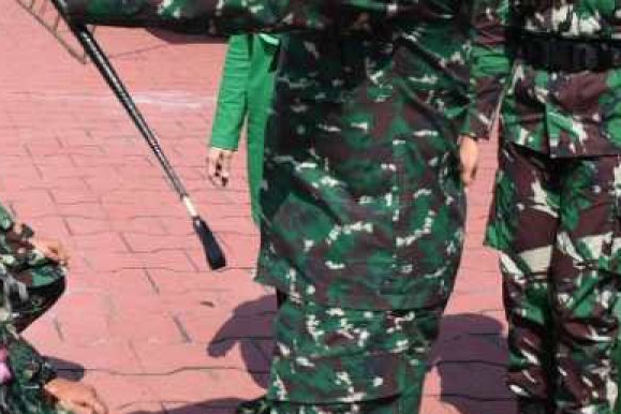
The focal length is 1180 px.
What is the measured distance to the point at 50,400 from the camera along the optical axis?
2.50m

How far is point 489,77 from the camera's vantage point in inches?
140

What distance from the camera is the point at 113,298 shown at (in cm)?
494

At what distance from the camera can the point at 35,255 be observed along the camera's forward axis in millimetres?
2585

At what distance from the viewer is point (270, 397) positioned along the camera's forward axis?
2.30 metres

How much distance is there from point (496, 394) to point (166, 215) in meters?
2.37

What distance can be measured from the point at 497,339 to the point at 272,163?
284cm

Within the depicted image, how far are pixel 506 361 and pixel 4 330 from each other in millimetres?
2624

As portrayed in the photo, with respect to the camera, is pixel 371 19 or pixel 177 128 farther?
pixel 177 128

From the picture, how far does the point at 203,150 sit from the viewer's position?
25.9ft

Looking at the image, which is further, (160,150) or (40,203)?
(40,203)

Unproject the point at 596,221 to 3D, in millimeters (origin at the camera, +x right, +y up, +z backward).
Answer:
(803, -38, -3414)

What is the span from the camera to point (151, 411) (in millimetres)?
4003

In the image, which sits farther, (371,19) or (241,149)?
(241,149)

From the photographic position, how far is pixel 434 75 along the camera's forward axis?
216 centimetres

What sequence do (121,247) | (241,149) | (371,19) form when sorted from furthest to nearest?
1. (241,149)
2. (121,247)
3. (371,19)

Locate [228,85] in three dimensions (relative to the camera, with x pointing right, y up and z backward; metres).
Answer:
(-0.27, 0.40, -3.83)

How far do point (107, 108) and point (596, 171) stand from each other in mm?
5989

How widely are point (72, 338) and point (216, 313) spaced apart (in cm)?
64

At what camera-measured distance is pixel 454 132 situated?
224 cm

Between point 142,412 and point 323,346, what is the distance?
1919 millimetres

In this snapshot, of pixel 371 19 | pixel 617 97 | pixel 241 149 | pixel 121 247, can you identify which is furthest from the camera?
pixel 241 149

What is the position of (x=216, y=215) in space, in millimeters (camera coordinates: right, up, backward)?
(-507, -43, -6340)
